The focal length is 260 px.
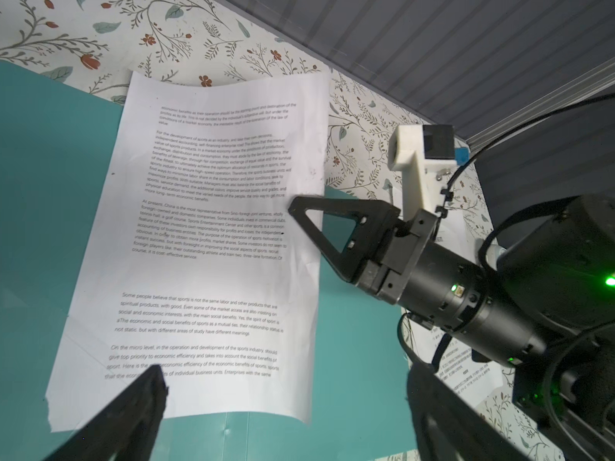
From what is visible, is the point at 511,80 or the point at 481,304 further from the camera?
the point at 511,80

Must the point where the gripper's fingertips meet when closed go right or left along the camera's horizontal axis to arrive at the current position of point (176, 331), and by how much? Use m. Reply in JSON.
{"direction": "left", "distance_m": 0.107}

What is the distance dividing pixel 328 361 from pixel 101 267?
245 mm

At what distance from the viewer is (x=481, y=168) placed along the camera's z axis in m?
0.80

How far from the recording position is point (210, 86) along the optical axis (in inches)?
12.43

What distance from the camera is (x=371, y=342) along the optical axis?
34.7 centimetres

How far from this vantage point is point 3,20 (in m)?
0.21

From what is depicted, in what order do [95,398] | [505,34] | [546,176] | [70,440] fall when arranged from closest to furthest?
[70,440], [95,398], [505,34], [546,176]

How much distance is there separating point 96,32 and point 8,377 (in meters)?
0.30

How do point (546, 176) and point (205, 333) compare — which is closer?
point (205, 333)

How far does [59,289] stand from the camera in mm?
181

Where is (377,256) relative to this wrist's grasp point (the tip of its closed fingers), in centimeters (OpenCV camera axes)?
(5.8, -3.4, 9.8)

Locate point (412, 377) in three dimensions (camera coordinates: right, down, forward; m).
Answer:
(0.036, 0.048, 0.095)

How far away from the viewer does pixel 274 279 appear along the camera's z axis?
0.822 ft

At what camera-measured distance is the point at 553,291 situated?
16.1 centimetres

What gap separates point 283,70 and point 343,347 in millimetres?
386

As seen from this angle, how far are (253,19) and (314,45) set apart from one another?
127 millimetres

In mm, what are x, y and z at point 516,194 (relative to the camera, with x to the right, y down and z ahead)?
(539, -87, 727)

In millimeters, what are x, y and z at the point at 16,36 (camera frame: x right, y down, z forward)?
(-262, -163, 210)

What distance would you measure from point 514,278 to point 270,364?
203mm

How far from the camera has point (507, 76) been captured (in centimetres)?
60.9

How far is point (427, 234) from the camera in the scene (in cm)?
18.0

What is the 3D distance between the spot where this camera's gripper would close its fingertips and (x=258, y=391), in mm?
177

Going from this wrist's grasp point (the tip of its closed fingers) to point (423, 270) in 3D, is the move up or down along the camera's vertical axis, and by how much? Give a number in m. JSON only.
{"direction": "up", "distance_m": 0.024}

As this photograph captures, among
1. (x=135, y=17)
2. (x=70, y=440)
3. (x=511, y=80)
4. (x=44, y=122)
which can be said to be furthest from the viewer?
(x=511, y=80)

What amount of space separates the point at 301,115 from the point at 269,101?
3.8 cm
